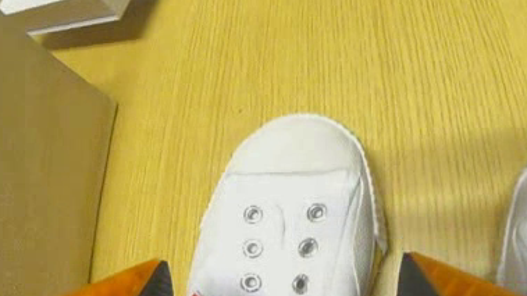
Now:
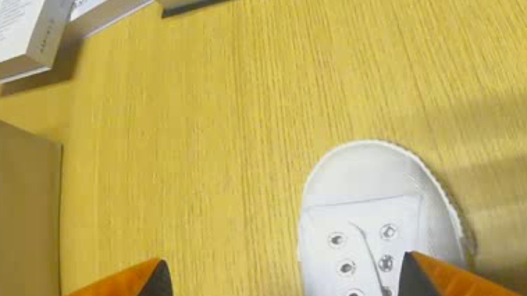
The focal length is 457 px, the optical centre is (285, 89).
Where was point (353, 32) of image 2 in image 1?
out of view
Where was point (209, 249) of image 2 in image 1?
hidden
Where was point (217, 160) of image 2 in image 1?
hidden
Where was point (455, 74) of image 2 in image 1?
out of view
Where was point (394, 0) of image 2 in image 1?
out of view
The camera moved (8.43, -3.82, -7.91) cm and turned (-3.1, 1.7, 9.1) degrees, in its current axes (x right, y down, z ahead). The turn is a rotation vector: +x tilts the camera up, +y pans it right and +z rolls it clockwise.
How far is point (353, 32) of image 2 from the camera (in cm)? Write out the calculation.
Same point in image 1: out of view, so can't triangulate
Estimated depth: about 33.1 cm
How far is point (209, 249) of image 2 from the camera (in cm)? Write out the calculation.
Same point in image 1: hidden, so can't triangulate
Estimated depth: about 29.8 cm
